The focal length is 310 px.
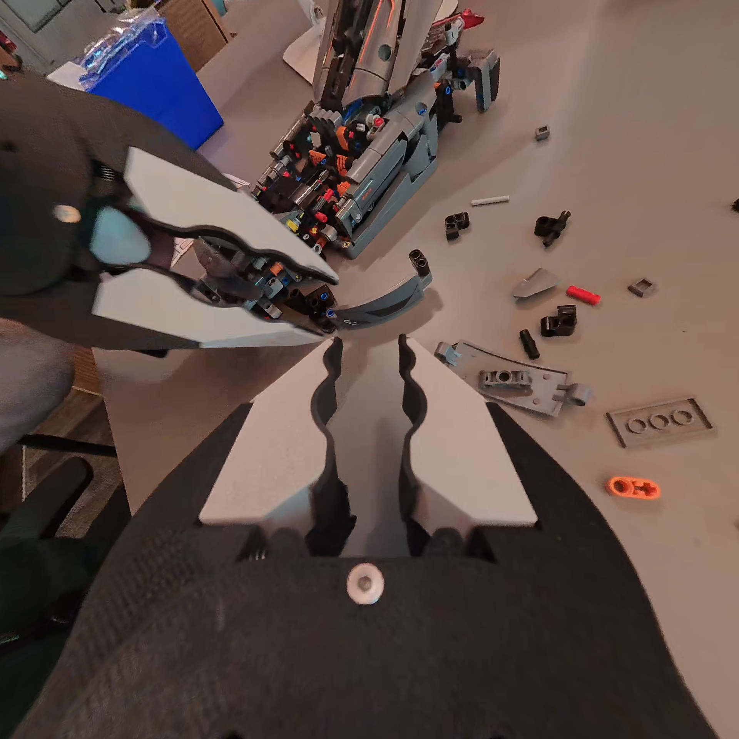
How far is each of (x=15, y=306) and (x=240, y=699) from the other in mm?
156

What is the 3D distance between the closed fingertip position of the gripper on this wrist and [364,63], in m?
0.191

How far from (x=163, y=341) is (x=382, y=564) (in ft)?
0.452

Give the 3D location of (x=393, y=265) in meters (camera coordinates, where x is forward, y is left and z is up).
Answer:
(0.220, -0.017, 0.074)

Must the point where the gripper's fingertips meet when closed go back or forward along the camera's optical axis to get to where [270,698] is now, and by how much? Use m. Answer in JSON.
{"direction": "back", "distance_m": 0.114}

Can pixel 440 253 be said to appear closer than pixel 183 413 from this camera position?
Yes

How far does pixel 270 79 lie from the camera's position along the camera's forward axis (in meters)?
0.437

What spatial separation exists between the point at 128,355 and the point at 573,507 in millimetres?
359

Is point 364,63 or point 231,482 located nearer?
point 231,482

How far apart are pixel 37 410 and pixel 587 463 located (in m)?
0.403

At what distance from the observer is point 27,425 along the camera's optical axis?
27.3cm

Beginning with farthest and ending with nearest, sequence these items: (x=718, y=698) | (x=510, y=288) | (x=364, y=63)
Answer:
(x=364, y=63) > (x=510, y=288) > (x=718, y=698)

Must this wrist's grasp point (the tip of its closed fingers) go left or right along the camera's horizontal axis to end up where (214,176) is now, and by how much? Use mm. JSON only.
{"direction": "left", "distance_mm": 70}

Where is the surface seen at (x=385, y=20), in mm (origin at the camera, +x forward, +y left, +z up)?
(193, -10, 218)

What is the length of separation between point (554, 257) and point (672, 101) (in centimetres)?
12.9

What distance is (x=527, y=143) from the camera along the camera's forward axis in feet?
0.719

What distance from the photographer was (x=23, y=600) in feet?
0.856

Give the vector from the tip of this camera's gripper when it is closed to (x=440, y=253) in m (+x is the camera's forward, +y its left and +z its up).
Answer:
(0.057, -0.048, 0.063)

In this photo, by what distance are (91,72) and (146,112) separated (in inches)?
2.05

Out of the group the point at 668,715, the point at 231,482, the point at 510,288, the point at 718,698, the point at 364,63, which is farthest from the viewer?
the point at 364,63

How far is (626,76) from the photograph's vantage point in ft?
0.692

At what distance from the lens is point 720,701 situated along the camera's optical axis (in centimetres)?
9.8

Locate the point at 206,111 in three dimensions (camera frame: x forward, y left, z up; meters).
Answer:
(0.414, 0.218, 0.345)

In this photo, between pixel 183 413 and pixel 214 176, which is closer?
pixel 214 176

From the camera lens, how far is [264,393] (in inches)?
3.79

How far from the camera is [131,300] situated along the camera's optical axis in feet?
0.435

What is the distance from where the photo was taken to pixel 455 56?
9.08 inches
